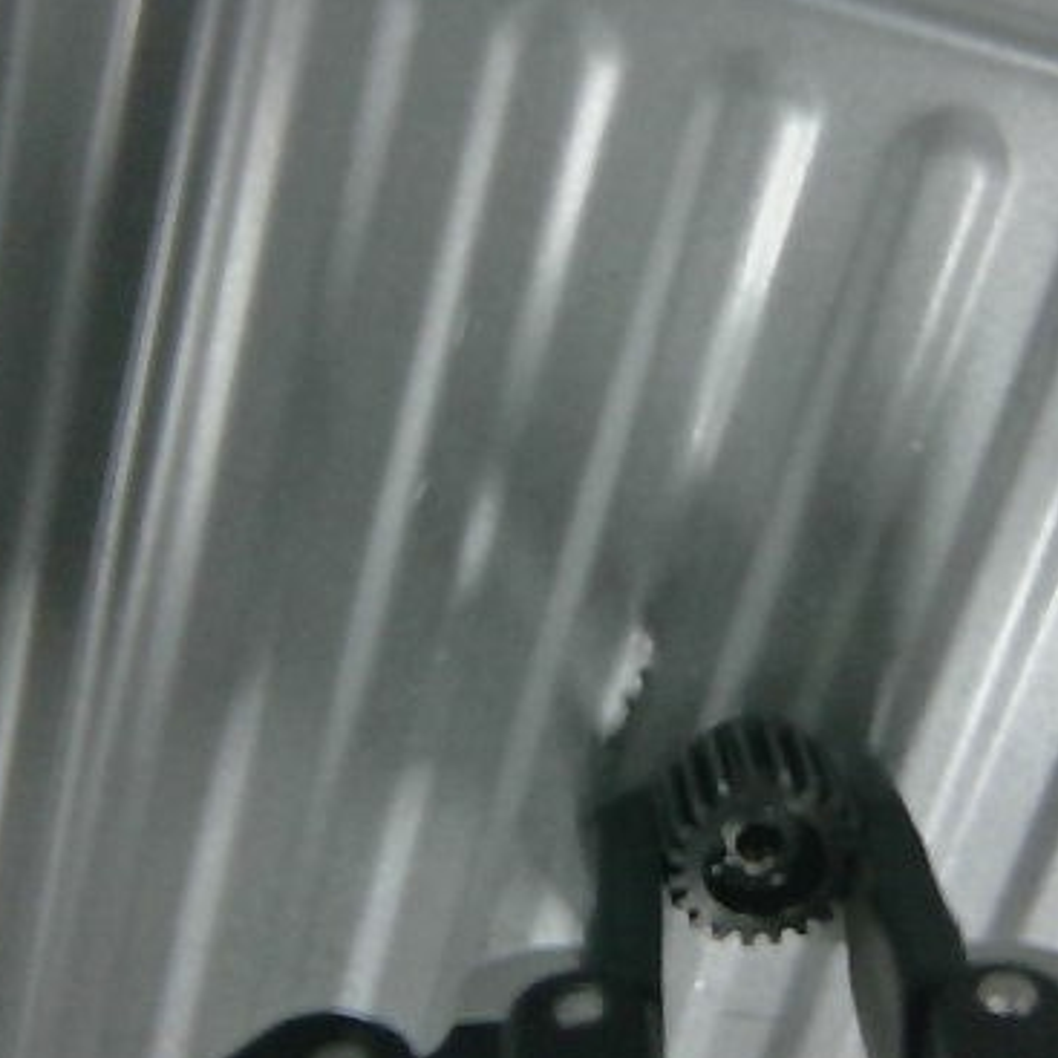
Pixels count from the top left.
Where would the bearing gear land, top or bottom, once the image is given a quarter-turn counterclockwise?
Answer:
Top.
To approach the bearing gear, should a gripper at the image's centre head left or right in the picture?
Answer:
Right.
